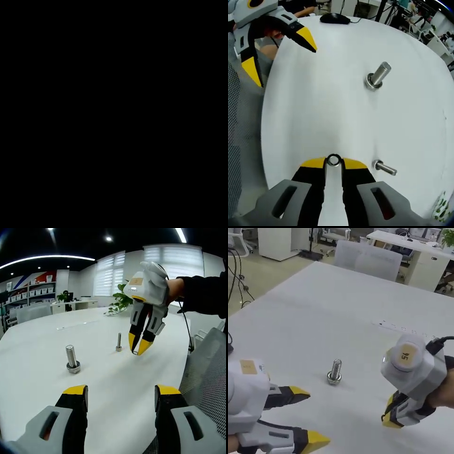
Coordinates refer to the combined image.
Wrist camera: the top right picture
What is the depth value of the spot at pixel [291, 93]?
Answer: 17.4 cm from the camera.
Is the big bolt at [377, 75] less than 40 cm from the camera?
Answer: yep
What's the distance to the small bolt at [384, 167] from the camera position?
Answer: The depth is 13.2 cm.
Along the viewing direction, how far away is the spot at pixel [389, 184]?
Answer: 15.5 cm from the camera.
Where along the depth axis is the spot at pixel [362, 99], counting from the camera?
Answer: That's 18.9 cm.
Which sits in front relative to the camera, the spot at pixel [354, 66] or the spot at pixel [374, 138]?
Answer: That's the spot at pixel [374, 138].
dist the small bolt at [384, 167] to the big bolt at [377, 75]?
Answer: My estimate is 15.3 cm.
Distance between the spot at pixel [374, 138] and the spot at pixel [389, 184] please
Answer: My estimate is 11.5 cm.
